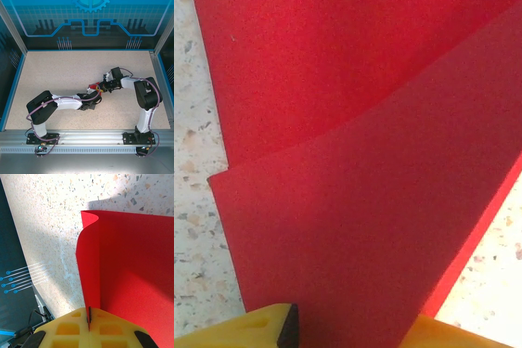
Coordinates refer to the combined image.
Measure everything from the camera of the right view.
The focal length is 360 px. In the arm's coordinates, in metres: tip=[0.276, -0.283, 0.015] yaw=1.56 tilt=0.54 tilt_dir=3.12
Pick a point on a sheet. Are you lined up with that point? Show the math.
Sheet: pixel (384, 152)
Spot straight below the gripper: (333, 322)
Gap right in the picture ≈ 0.012 m
Gap up in the picture ≈ 0.042 m
Picture right, in the arm's axes = (cos(yaw), sin(yaw)) = (cos(1.56), sin(1.56)) = (0.011, 1.000)
Picture up, in the arm's axes = (-sin(yaw), cos(yaw)) = (-1.000, 0.011)
Move = gap right × picture right + gap up × picture up = 0.012 × (0.011, 1.000) + 0.042 × (-1.000, 0.011) = (-0.042, 0.012) m
New position = tip + move = (0.276, -0.283) + (-0.042, 0.012) = (0.234, -0.271) m
Length of the move = √((-0.042)² + 0.012²) = 0.044 m
Lined up (within 0.02 m)? 0.044 ≥ 0.02, so no
